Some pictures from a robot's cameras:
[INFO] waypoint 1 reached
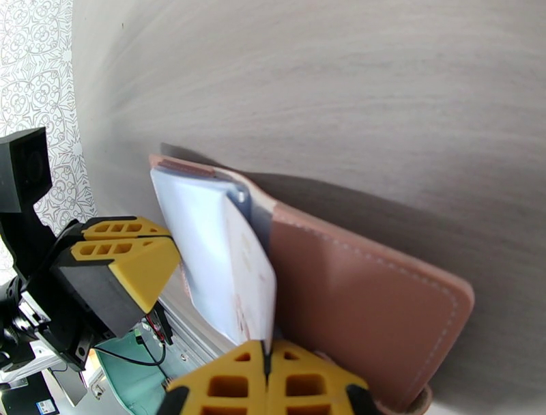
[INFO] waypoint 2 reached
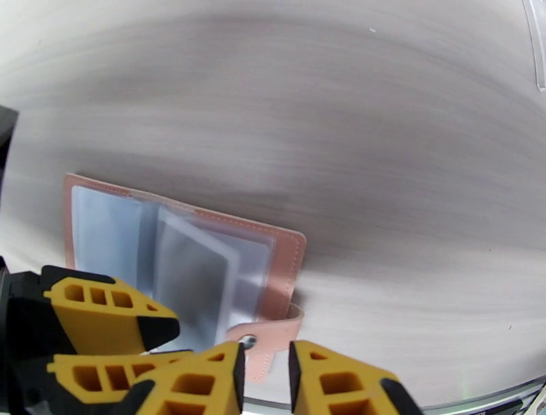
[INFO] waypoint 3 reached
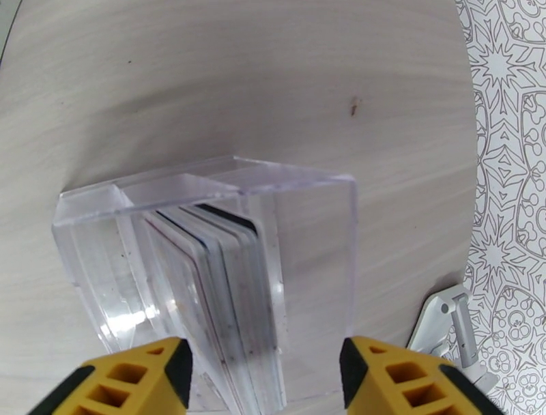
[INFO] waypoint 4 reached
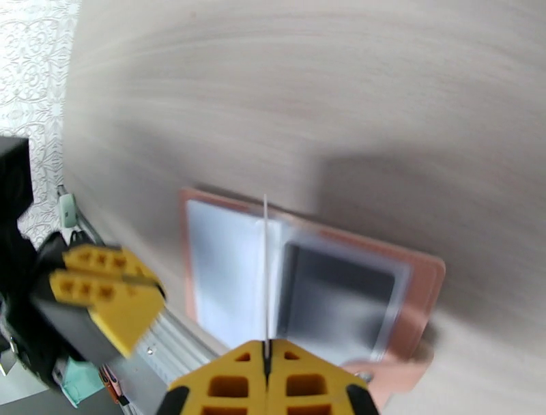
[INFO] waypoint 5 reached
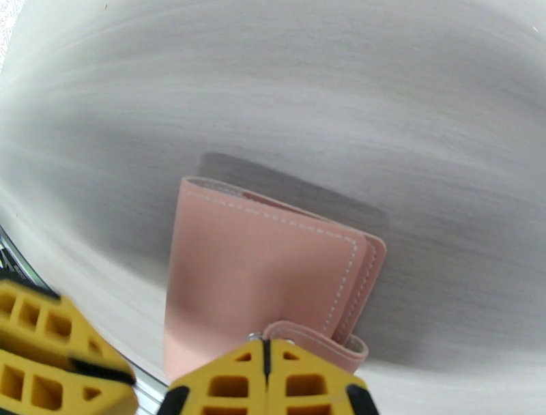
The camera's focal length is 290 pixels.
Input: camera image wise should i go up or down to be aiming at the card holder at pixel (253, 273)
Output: It has to go up to point at the card holder at pixel (253, 273).
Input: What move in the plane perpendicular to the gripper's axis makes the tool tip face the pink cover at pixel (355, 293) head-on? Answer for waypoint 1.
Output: I'd say 0.7 inches to the right and 1.4 inches up.
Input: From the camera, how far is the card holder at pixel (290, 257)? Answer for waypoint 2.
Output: The camera is 5.7 inches from the card holder at pixel (290, 257).
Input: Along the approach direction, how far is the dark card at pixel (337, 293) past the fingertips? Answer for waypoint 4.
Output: 1.4 inches more.
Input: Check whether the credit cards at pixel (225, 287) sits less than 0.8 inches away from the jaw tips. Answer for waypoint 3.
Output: nope
